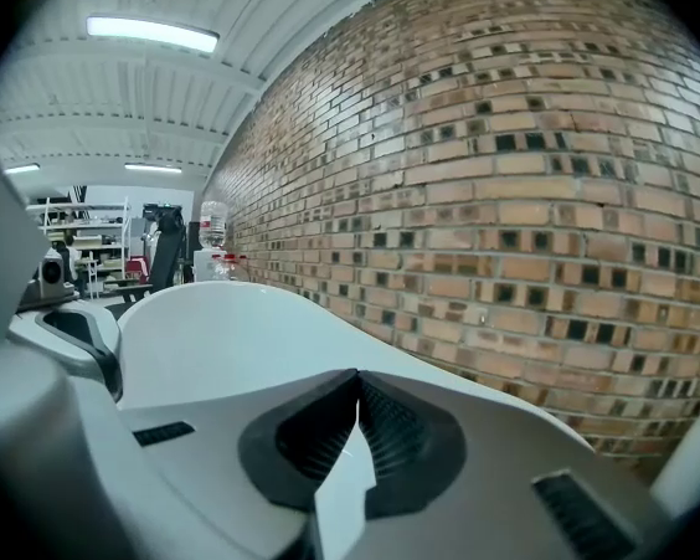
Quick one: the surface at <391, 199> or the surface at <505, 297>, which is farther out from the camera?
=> surface at <391, 199>
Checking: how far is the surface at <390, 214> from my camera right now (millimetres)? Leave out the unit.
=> 550
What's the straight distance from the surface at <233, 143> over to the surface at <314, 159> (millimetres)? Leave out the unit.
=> 2264
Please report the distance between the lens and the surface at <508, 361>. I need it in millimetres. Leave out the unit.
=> 348
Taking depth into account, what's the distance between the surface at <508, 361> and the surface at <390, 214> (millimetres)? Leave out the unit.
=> 519
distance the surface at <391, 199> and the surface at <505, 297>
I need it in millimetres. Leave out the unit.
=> 415
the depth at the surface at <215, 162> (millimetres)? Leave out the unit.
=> 3089
